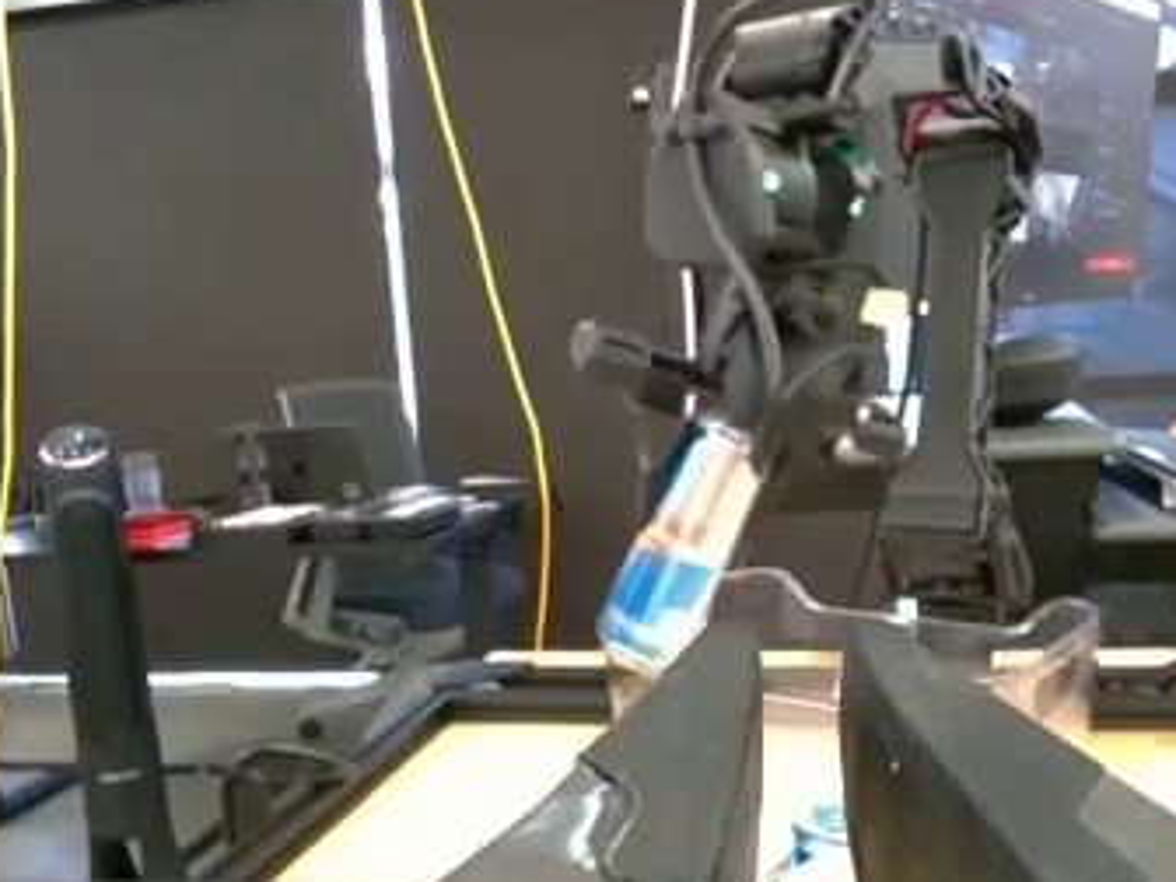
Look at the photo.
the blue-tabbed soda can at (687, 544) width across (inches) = 2
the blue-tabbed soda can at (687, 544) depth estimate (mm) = 541
